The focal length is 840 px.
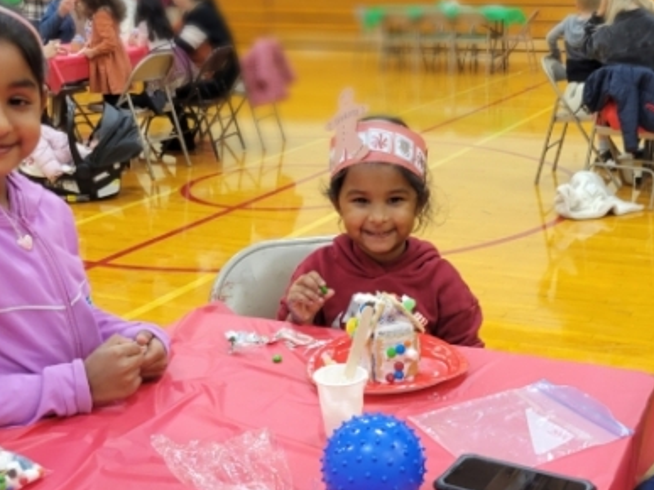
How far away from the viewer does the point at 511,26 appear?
2.47ft

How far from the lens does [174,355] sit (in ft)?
5.26

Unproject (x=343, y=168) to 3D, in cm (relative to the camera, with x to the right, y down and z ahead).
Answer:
(4, -18, 195)

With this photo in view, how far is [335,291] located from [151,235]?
3.41 m

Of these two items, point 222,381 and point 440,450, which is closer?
point 440,450

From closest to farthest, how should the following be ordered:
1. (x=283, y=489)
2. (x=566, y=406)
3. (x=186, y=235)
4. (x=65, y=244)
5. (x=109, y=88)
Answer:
(x=283, y=489)
(x=566, y=406)
(x=65, y=244)
(x=109, y=88)
(x=186, y=235)

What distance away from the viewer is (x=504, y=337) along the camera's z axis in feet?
11.4

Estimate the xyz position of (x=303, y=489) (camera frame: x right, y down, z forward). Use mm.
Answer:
(-32, 331, 1122)

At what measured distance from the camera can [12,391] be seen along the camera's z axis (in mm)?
1327

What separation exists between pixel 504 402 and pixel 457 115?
726 centimetres

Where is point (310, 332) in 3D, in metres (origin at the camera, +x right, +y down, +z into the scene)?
(-0.03, 0.18, 1.72)

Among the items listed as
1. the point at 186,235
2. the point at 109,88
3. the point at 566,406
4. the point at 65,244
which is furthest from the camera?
the point at 186,235

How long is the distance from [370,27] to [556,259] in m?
4.12

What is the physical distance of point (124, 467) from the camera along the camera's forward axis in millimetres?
1193

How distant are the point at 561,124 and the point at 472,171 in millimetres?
2039

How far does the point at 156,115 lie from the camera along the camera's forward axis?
21.7ft

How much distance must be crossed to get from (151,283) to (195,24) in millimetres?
4006

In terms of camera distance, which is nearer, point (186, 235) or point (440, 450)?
point (440, 450)

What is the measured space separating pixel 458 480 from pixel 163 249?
400 centimetres

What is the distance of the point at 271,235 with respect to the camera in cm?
507

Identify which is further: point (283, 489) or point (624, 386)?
point (624, 386)

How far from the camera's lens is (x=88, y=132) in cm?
684

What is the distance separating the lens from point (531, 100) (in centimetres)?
933
